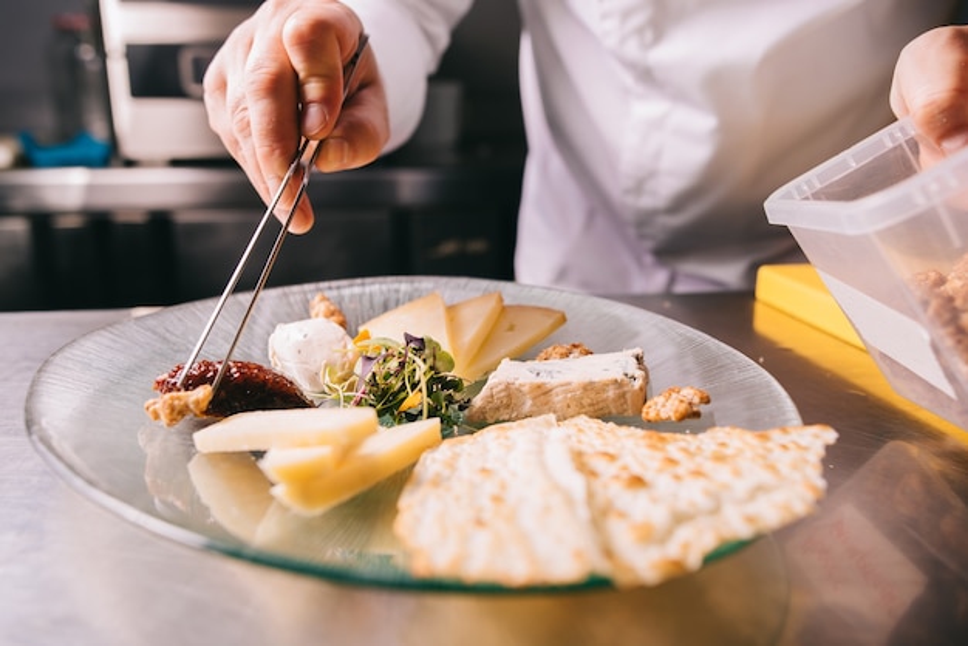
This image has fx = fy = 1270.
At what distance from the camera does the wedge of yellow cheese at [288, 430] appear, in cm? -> Depth: 46.7 cm.
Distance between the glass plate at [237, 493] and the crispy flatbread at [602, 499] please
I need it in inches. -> roughly 5.2 in
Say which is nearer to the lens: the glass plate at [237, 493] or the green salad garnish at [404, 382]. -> The glass plate is closer.
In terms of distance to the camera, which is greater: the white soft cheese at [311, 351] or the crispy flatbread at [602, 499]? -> Probably the white soft cheese.
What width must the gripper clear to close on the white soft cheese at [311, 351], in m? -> 0.041 m or so.
